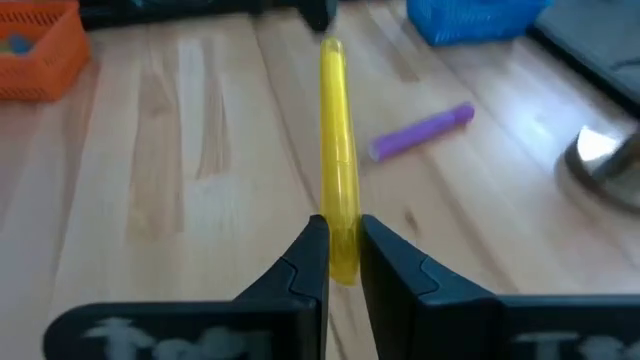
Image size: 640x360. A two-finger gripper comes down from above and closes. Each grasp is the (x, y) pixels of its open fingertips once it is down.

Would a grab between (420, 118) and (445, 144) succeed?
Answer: Yes

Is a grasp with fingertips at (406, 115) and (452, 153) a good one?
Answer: Yes

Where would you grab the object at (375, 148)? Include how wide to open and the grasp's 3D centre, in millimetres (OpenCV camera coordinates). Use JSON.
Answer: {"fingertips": [[421, 112], [423, 163]], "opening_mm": 68, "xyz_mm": [99, -40, 311]}

